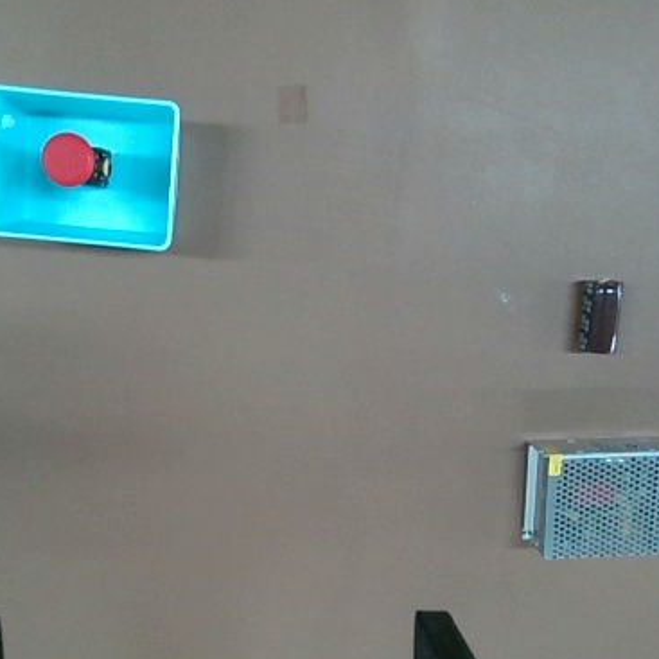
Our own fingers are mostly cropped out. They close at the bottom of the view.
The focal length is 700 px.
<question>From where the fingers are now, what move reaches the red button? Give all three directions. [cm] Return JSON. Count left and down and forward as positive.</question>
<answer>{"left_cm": 12.6, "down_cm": -18.3, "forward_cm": 35.3}</answer>
